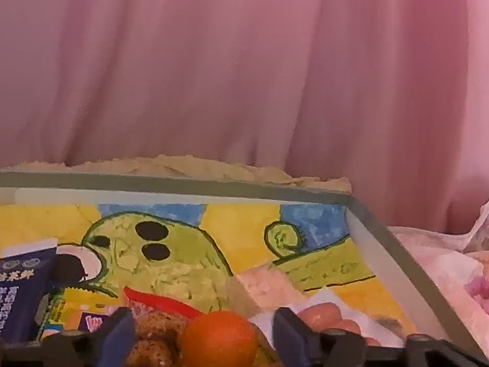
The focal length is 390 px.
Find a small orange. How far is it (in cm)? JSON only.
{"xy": [219, 346], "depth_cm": 16.6}
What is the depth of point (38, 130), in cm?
37.7
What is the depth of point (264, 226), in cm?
31.9
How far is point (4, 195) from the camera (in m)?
0.281
